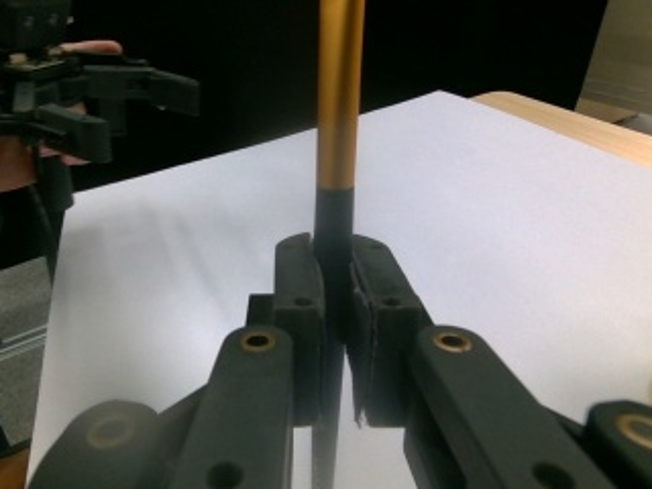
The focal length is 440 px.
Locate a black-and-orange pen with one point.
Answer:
[337, 131]

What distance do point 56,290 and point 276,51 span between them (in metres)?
0.669

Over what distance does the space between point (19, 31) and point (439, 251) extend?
1.027 feet

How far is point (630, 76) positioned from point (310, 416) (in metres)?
1.735

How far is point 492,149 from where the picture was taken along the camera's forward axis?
45.6cm

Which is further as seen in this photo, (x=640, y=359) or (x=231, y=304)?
(x=231, y=304)

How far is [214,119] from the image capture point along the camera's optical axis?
872 mm

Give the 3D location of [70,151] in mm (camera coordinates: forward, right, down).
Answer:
(221, -134, -49)

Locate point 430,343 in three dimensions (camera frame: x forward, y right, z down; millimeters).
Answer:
(70, 16, 15)

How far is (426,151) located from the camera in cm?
47.0

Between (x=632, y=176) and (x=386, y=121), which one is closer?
(x=632, y=176)

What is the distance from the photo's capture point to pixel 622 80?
4.782 feet

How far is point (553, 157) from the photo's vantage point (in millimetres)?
429

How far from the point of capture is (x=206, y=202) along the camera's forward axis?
0.435 metres

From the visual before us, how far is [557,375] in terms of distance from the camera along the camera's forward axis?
24.3cm

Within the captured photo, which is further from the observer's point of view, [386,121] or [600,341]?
[386,121]

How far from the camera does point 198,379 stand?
261 millimetres

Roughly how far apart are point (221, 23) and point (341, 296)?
0.834m
